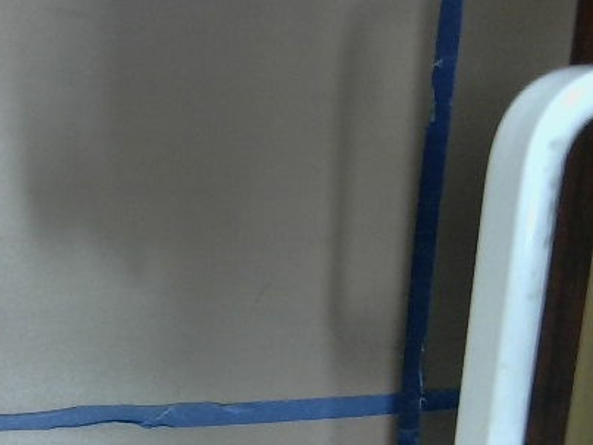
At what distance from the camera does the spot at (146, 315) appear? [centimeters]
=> about 26.8 centimeters
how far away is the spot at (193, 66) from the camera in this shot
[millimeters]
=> about 254 millimeters
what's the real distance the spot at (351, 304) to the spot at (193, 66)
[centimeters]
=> about 11.9 centimeters
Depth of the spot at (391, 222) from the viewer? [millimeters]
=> about 289 millimeters
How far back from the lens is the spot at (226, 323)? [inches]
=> about 11.0 inches
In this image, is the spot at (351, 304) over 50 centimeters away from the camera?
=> no
